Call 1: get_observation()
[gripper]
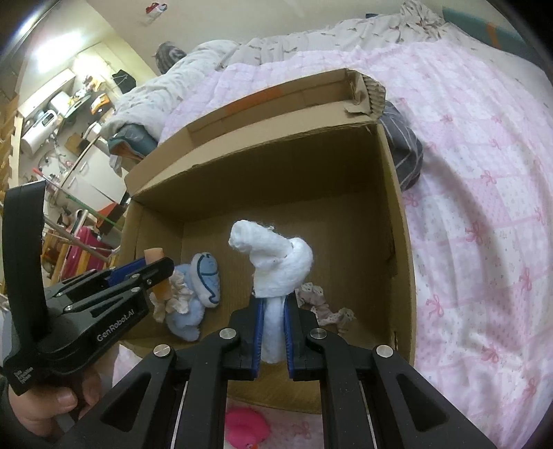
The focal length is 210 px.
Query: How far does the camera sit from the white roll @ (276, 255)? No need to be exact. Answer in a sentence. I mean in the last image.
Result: The depth at the white roll @ (276, 255) is 105 millimetres.
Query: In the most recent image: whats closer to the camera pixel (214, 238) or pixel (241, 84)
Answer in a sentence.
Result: Between pixel (214, 238) and pixel (241, 84), the one that comes first in depth is pixel (214, 238).
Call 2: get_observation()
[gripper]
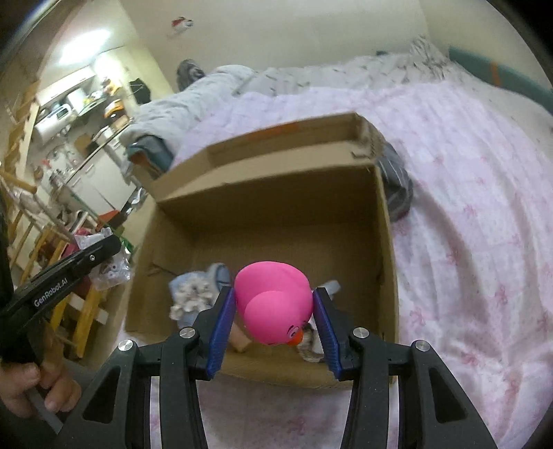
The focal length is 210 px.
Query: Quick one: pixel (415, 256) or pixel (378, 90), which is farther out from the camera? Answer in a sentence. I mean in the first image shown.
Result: Between pixel (378, 90) and pixel (415, 256), the object deeper in the scene is pixel (415, 256).
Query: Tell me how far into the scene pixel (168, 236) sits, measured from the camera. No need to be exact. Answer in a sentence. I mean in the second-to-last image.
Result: Judging by eye, pixel (168, 236) is 280 millimetres from the camera.
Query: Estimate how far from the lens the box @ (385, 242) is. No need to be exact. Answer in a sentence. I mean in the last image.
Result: The depth at the box @ (385, 242) is 151 millimetres.
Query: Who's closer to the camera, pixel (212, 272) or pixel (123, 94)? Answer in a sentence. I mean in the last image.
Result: Between pixel (212, 272) and pixel (123, 94), the lens is nearest to pixel (212, 272).
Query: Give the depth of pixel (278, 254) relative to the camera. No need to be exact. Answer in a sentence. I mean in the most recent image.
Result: The distance from the camera to pixel (278, 254) is 281 millimetres.
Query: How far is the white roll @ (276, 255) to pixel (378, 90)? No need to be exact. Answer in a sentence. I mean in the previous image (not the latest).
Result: The real-world distance between the white roll @ (276, 255) and pixel (378, 90) is approximately 137 millimetres.
